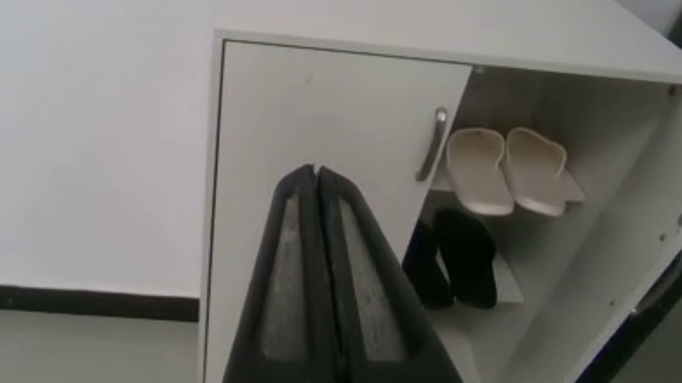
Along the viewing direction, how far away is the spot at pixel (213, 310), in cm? I'd say 67.1 cm.
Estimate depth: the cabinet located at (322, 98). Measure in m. Estimated at 0.516 m.
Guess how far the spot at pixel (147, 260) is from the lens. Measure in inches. 38.1 in.
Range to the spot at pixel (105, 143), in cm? The spot at pixel (105, 143) sits about 81.4 cm away.
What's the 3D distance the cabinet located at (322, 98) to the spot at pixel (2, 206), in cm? The distance is about 63.8 cm.
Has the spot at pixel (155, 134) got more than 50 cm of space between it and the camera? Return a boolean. true
